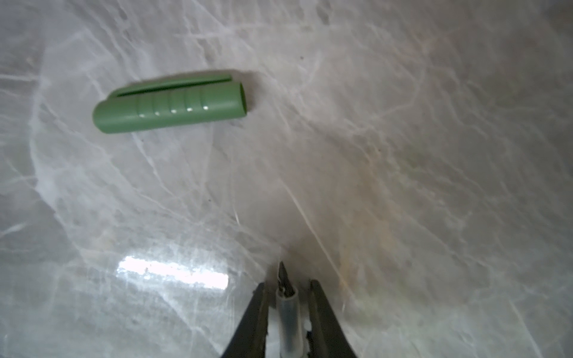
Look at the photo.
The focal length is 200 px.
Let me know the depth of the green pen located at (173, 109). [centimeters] 7.8 cm.
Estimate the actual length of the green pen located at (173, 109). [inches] 2.3 in or so.
